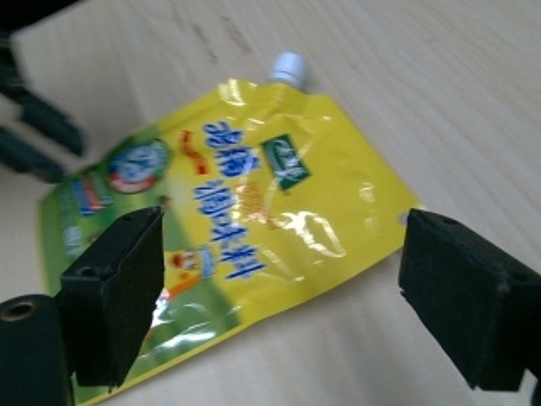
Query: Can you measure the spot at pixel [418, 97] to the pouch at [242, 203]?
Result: Somewhere around 129 millimeters.
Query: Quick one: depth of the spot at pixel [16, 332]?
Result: It's about 55 millimeters away.
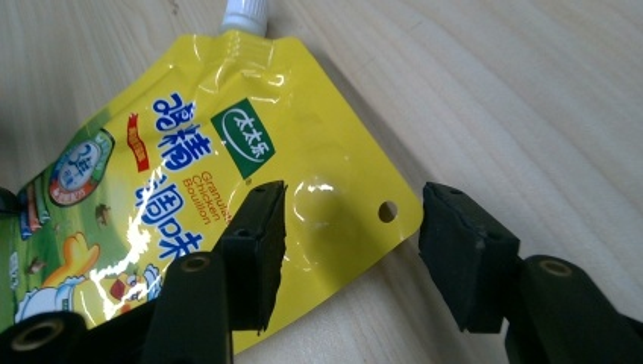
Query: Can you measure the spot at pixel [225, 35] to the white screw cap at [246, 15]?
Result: Somewhere around 14 millimeters.
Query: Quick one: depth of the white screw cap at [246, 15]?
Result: It's about 153 millimeters away.
